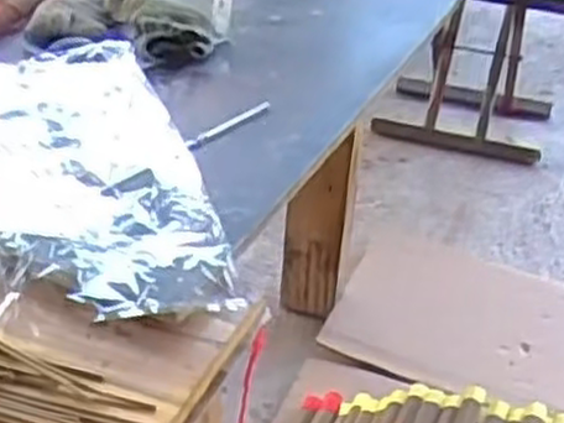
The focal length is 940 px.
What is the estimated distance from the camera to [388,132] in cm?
167.9

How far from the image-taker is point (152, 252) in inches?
26.05

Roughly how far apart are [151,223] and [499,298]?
0.746m

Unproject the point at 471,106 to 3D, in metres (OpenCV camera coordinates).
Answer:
(0.356, -0.196, 1.794)

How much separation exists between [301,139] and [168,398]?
1.015 ft

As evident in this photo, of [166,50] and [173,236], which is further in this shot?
[166,50]

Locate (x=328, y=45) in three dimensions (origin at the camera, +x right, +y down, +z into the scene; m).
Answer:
(0.048, -0.174, 0.998)

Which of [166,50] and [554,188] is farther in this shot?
[554,188]

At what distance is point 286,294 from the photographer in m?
1.288

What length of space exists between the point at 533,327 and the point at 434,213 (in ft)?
1.119

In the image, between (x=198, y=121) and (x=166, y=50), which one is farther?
(x=166, y=50)

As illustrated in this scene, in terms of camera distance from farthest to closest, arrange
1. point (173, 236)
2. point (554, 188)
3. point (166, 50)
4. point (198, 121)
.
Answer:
point (554, 188) > point (166, 50) > point (198, 121) > point (173, 236)

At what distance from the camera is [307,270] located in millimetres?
1271

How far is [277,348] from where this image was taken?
1.247 meters

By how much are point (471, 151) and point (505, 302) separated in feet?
1.375

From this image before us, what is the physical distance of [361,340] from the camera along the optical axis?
1221 mm

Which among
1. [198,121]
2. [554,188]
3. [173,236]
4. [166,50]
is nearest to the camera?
[173,236]

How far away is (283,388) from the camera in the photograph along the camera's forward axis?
47.44 inches

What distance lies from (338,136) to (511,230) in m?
0.737

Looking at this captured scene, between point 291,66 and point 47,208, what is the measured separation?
34.6 centimetres

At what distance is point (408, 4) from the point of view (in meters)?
1.079

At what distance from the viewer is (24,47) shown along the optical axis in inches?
35.68

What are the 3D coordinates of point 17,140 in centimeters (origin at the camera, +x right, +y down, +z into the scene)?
(-21.0, -5.6, 74.3)
